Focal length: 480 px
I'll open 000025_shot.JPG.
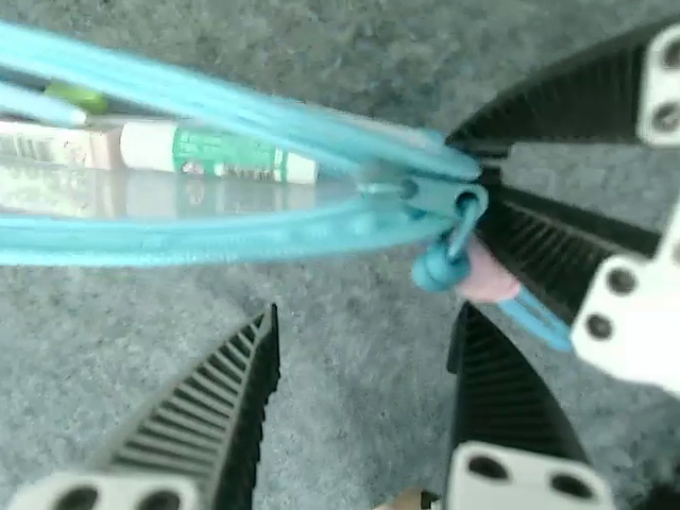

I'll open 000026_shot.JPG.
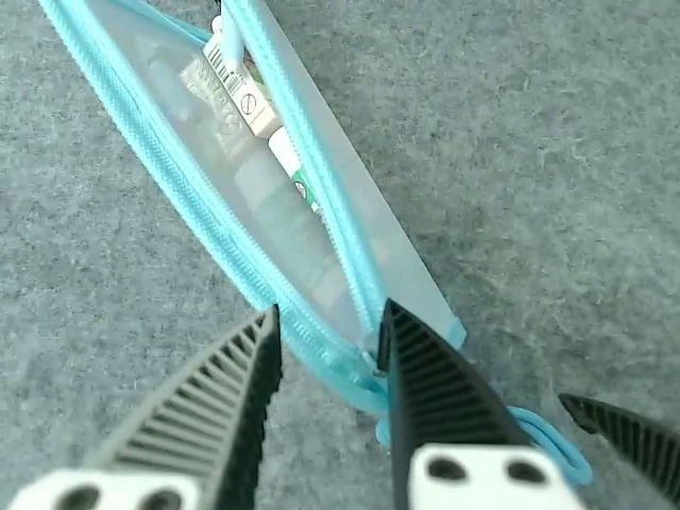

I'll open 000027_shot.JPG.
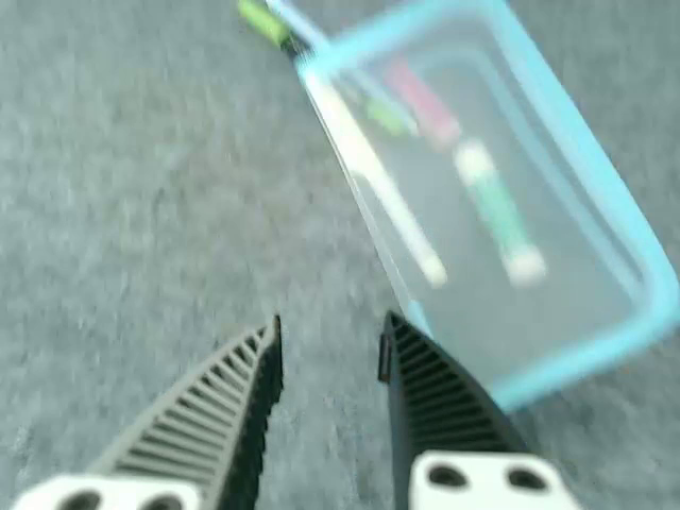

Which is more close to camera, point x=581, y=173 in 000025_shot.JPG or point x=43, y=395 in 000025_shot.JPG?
Point x=581, y=173 in 000025_shot.JPG

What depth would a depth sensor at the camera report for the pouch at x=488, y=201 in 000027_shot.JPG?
Approximately 0.245 metres

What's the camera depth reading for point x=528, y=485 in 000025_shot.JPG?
Approximately 0.069 metres

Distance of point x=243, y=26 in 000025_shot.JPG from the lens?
Approximately 0.214 metres

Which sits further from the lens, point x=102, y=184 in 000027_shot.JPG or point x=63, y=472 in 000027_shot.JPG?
Point x=102, y=184 in 000027_shot.JPG

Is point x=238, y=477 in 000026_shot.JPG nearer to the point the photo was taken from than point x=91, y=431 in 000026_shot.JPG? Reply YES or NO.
YES

